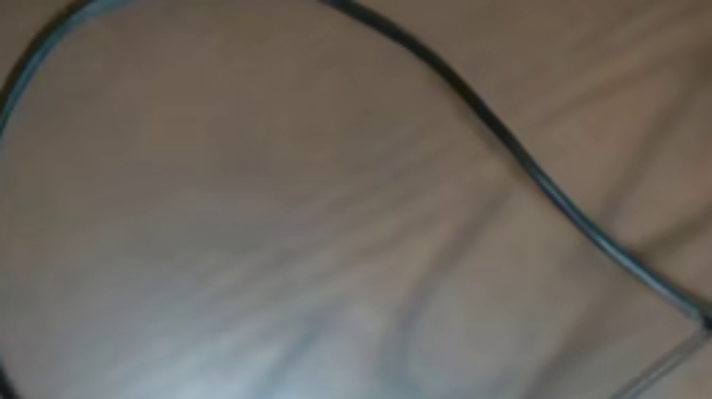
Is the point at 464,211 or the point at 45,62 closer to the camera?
the point at 45,62

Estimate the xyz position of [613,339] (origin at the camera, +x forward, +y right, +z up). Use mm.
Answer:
(360, 105, -57)

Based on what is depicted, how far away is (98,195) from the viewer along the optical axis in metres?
0.307

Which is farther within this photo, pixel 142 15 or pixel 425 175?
pixel 425 175

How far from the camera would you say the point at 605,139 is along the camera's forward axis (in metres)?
0.358

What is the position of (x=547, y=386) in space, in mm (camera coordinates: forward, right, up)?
(352, 76, -75)

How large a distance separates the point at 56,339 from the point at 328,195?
0.106m

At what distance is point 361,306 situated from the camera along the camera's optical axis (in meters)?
0.331

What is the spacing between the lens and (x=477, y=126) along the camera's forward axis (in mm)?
344

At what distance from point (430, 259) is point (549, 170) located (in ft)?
0.195

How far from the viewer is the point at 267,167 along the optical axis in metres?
0.322

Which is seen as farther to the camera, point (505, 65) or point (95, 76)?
point (505, 65)

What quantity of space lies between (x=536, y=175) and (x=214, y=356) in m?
0.138

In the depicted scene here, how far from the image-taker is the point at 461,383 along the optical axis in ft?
1.122

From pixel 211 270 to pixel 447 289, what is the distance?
8.9 cm

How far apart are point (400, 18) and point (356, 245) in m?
0.084

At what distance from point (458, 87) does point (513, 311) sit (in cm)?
8.9

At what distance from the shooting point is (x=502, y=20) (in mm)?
346

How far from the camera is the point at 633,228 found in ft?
1.188

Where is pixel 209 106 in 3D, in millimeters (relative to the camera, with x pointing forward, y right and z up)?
(317, -50, 31)

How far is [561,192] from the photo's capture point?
0.350m
